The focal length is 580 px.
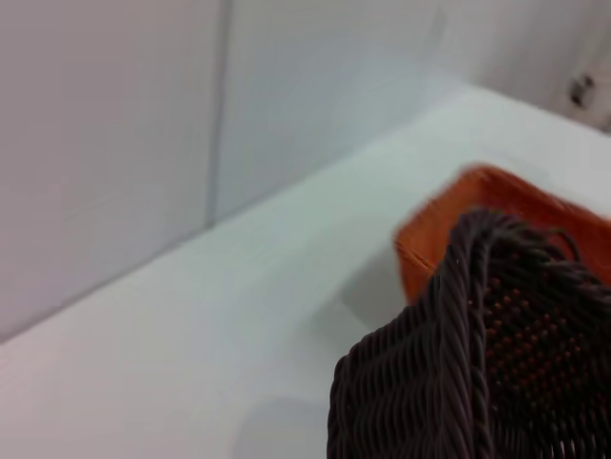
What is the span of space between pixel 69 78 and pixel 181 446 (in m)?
0.263

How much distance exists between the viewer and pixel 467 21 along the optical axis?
2.705 ft

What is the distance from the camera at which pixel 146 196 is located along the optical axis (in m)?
0.509

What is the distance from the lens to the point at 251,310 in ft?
1.705

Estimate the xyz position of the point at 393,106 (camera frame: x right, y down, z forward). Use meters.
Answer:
(0.128, -0.170, 0.790)

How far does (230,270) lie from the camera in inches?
21.99

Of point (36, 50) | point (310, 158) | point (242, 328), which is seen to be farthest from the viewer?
point (310, 158)

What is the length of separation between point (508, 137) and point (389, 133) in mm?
185

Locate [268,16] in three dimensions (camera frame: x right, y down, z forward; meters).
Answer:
(-0.026, -0.187, 0.507)

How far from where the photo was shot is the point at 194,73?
477 mm

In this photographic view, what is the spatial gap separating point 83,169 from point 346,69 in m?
0.327

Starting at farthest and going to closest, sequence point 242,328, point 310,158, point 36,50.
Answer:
point 310,158 → point 242,328 → point 36,50

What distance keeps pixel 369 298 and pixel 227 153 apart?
19.6 cm

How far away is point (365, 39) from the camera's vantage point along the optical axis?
64.8cm

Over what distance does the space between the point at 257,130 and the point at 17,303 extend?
26.7 cm

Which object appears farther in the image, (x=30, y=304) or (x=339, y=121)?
(x=339, y=121)

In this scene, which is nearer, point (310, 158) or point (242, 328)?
point (242, 328)

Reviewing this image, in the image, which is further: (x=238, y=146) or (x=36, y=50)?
(x=238, y=146)

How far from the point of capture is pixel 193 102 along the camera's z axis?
49.3cm

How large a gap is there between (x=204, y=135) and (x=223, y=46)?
0.081 meters

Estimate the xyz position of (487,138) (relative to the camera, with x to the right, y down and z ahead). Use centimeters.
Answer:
(27.5, -13.7, 85.5)

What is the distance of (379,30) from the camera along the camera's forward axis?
660mm

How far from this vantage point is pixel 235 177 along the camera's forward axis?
595mm
